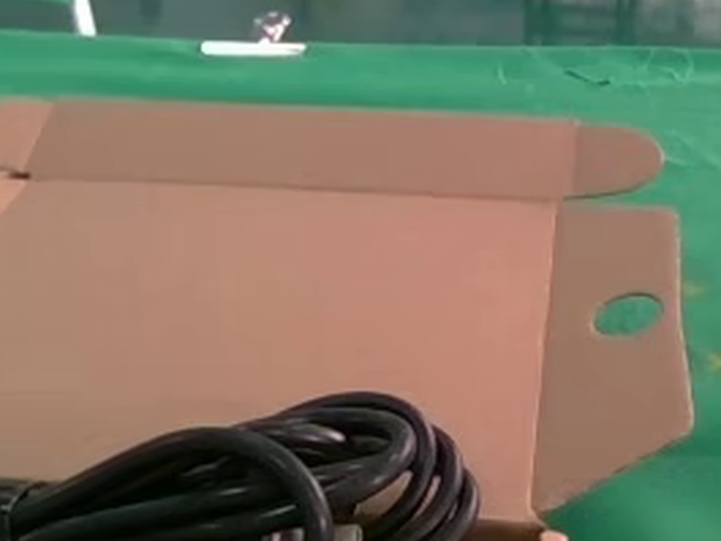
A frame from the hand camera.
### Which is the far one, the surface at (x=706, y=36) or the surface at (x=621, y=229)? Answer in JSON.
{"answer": "surface at (x=706, y=36)"}

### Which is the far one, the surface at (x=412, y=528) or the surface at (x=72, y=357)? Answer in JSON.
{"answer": "surface at (x=72, y=357)"}

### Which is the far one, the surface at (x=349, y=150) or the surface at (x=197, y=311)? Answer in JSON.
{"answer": "surface at (x=349, y=150)"}

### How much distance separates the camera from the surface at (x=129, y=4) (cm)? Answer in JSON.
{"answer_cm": 319.6}

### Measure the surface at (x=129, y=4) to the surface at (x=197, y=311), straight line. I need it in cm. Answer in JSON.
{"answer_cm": 296.5}

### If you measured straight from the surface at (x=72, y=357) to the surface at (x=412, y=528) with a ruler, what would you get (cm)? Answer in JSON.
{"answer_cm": 15.2}

